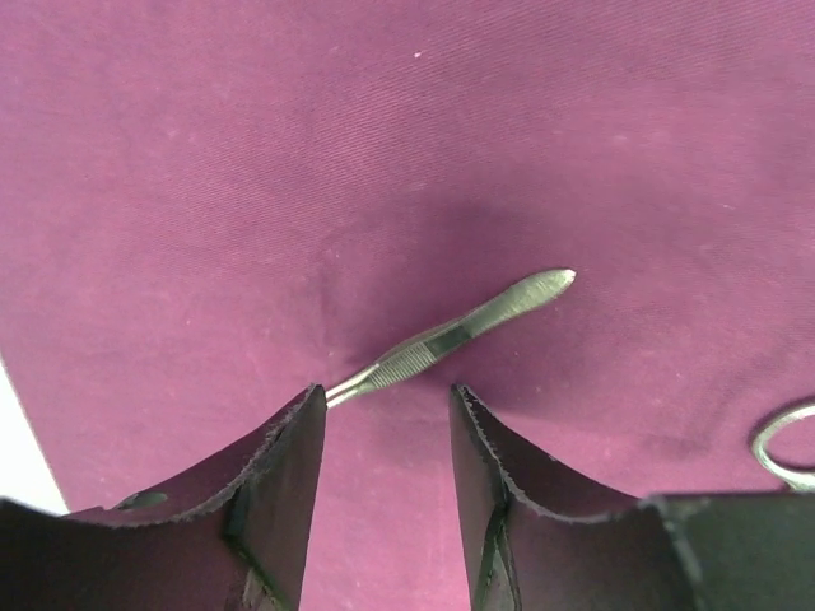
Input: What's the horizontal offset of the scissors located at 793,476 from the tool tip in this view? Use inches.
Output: From here, 4 inches to the right.
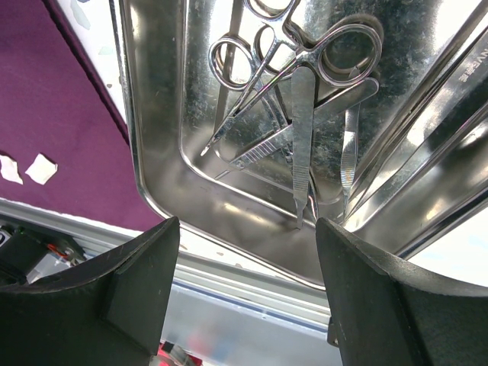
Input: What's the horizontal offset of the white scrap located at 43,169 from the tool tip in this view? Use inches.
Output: From here, 9 inches to the left.
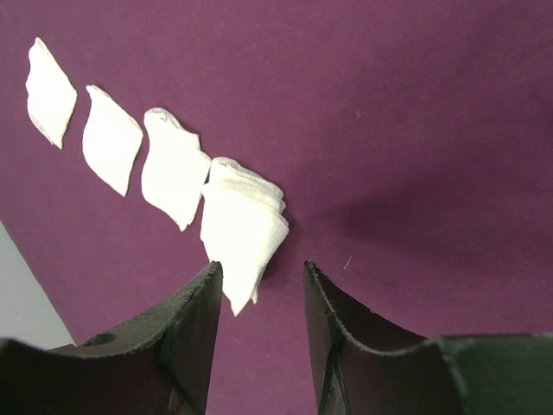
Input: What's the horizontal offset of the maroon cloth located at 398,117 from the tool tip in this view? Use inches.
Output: From here, 2 inches to the right.
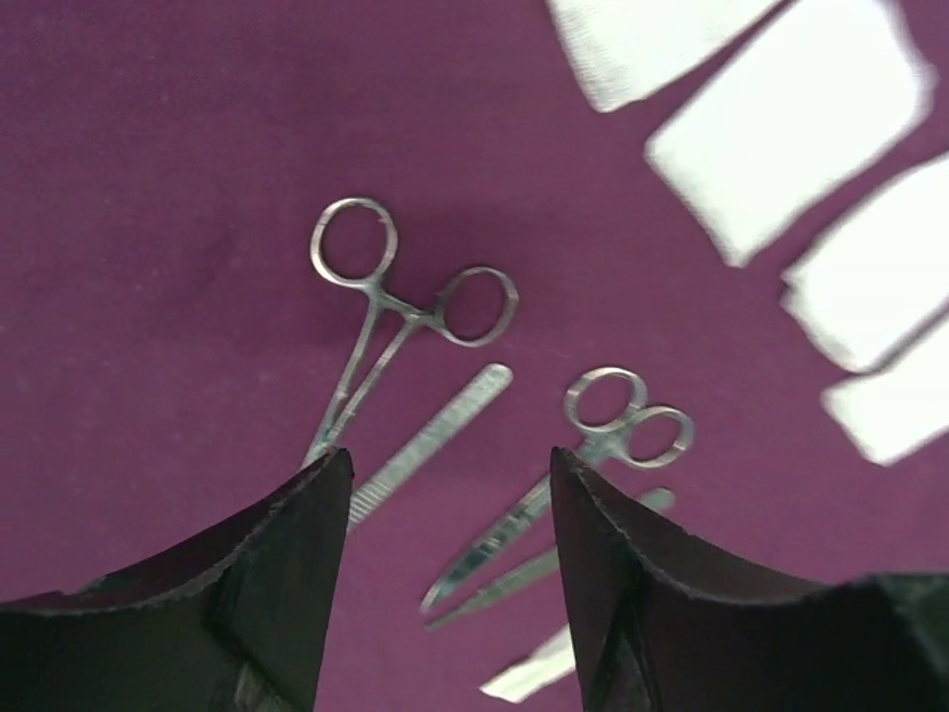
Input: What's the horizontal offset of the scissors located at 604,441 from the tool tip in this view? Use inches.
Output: From here, 2 inches to the right.
